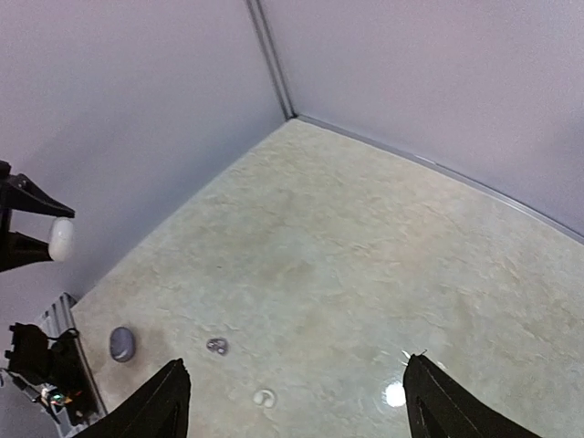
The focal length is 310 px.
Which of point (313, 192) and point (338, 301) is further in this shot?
point (313, 192)

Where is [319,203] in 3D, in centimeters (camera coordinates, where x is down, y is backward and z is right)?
(-2.6, -55.5, 4.7)

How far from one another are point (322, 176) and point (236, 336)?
33.5cm

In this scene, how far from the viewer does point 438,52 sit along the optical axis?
389 mm

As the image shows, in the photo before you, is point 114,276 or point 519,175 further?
point 114,276

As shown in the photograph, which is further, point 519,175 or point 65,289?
point 65,289

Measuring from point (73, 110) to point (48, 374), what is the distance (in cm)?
46.7

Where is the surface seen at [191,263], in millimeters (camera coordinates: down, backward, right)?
(83, -541, -185)

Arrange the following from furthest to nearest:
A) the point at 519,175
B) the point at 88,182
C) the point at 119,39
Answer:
the point at 88,182
the point at 119,39
the point at 519,175

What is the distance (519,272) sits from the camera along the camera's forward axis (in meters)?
0.365

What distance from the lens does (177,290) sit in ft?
1.667

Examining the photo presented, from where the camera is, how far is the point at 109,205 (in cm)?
58.5

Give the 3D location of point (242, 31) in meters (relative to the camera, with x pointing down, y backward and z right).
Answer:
(-0.420, -0.612, -0.115)

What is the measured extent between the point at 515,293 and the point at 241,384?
399 millimetres

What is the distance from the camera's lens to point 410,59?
43.8 centimetres

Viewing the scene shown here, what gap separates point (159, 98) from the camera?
1.851ft

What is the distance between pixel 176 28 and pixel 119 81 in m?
0.156

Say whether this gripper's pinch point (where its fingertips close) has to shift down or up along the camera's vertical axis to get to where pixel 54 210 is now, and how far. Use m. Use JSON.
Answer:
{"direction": "up", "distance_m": 0.060}

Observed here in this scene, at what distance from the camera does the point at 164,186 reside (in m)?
0.663

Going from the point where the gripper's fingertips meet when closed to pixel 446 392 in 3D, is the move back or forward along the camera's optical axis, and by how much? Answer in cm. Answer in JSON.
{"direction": "back", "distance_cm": 2.7}

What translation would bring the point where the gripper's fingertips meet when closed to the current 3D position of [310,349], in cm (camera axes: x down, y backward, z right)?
(12.1, -29.5, 2.2)

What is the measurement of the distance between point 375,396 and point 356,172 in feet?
1.308

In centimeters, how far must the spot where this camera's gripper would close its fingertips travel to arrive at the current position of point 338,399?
30.1

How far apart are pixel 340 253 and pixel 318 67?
398 millimetres

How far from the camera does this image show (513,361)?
29.4cm

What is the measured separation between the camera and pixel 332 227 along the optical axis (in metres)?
0.512

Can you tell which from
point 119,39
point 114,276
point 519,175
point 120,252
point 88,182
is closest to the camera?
point 519,175
